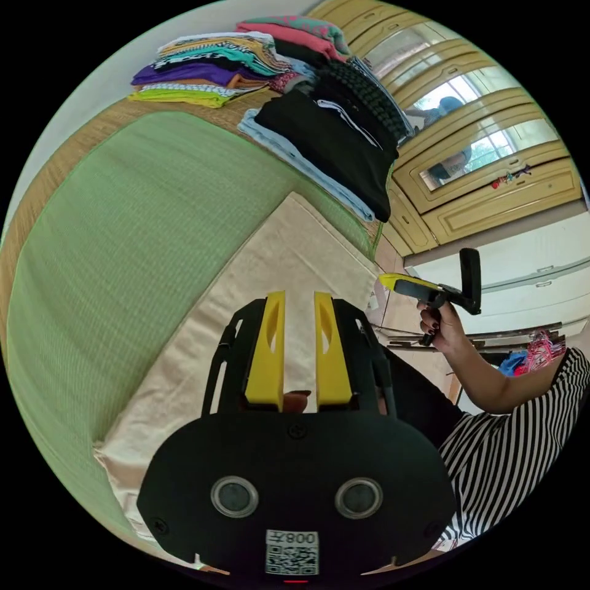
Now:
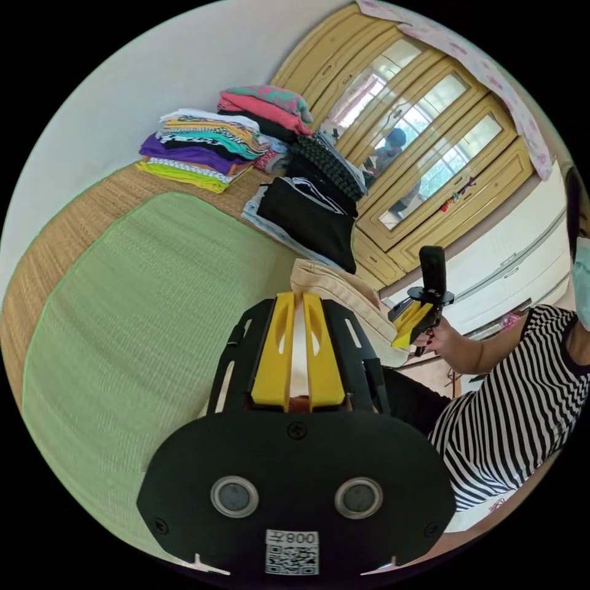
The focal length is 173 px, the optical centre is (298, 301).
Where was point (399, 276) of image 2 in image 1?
[430, 245]
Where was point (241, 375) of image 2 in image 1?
on the gripper
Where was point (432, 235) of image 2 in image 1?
[477, 210]
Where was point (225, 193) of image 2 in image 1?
[223, 108]
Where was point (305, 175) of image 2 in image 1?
[334, 99]
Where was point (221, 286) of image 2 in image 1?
[183, 209]
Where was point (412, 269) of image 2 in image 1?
[446, 242]
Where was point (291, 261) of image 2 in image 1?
[297, 186]
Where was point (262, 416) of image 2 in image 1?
on the gripper
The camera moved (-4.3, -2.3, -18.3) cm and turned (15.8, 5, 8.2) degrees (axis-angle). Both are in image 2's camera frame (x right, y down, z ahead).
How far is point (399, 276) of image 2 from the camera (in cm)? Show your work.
Same point in image 1: (430, 245)
Lens distortion: too large to triangulate
Depth ≈ 185.1 cm
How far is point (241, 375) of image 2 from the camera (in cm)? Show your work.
Same point in image 1: it moves with the camera, so can't triangulate
Depth ≈ 7.0 cm
